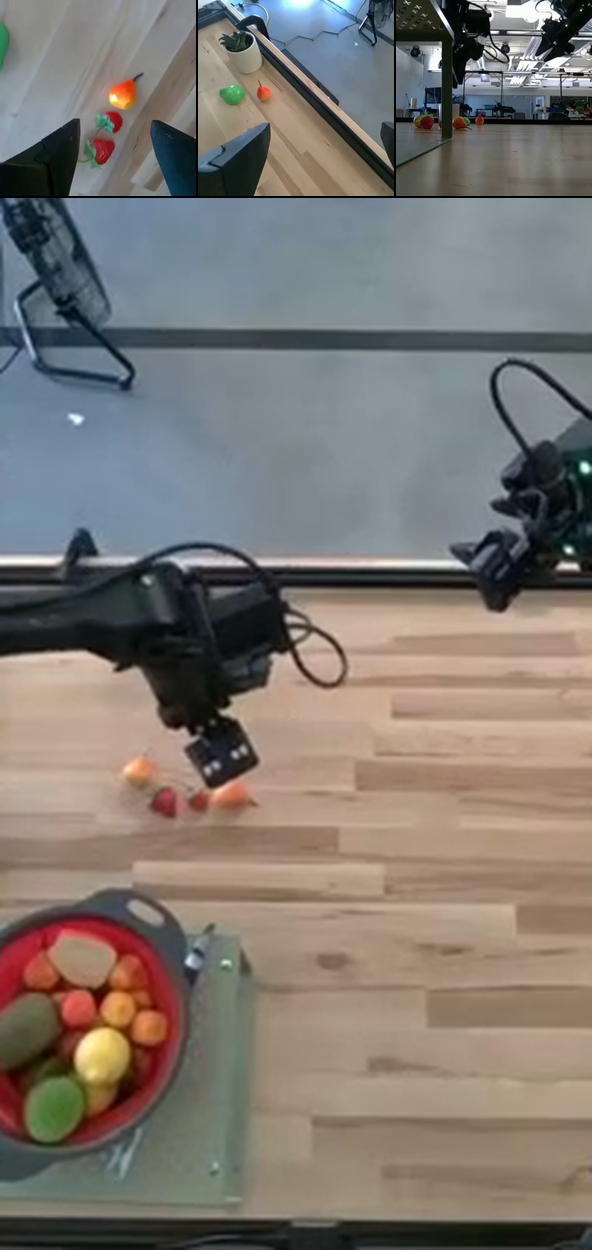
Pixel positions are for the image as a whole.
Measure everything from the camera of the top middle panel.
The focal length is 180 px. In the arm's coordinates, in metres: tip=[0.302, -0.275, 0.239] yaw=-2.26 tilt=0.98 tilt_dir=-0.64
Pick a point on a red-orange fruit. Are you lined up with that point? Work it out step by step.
Red-orange fruit: at (264, 92)
Going straight down, the gripper lands at: (326, 188)
Gap right in the image ≈ -0.133 m
Gap up in the image ≈ 0.188 m
Image right, in the arm's axes = (cos(yaw), sin(yaw)) = (cos(-2.26), sin(-2.26)) = (-0.636, -0.772)
Image up, in the arm's axes = (-sin(yaw), cos(yaw)) = (0.772, -0.636)
Move = gap right · image right + gap up · image up = -0.133 · (-0.636, -0.772) + 0.188 · (0.772, -0.636) = (0.230, -0.017) m
New position = tip + move = (0.302, -0.275) + (0.230, -0.017) = (0.532, -0.292) m
Length of the move = √(0.230² + (-0.017)²) = 0.231 m
Lined up (within 0.02 m)? 0.231 ≥ 0.02, so no
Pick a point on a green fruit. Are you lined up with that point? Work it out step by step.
Green fruit: at (233, 94)
Going straight down, the gripper lands at: (326, 188)
Gap right in the image ≈ -0.205 m
Gap up in the image ≈ 0.189 m
Image right, in the arm's axes = (cos(yaw), sin(yaw)) = (cos(-2.26), sin(-2.26)) = (-0.636, -0.772)
Image up, in the arm's axes = (-sin(yaw), cos(yaw)) = (0.772, -0.636)
Move = gap right · image right + gap up · image up = -0.205 · (-0.636, -0.772) + 0.189 · (0.772, -0.636) = (0.276, 0.038) m
New position = tip + move = (0.302, -0.275) + (0.276, 0.038) = (0.578, -0.237) m
Length of the move = √(0.276² + 0.038²) = 0.279 m
Lined up (within 0.02 m)? 0.279 ≥ 0.02, so no
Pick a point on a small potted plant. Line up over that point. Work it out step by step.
Small potted plant: at (241, 49)
Going straight down, the gripper lands at: (326, 188)
Gap right in the image ≈ -0.190 m
Gap up in the image ≈ 0.283 m
Image right, in the arm's axes = (cos(yaw), sin(yaw)) = (cos(-2.26), sin(-2.26)) = (-0.636, -0.772)
Image up, in the arm's axes = (-sin(yaw), cos(yaw)) = (0.772, -0.636)
Move = gap right · image right + gap up · image up = -0.190 · (-0.636, -0.772) + 0.283 · (0.772, -0.636) = (0.339, -0.033) m
New position = tip + move = (0.302, -0.275) + (0.339, -0.033) = (0.641, -0.308) m
Length of the move = √(0.339² + (-0.033)²) = 0.341 m
Lined up already (within 0.02 m)? 0.341 ≥ 0.02, so no
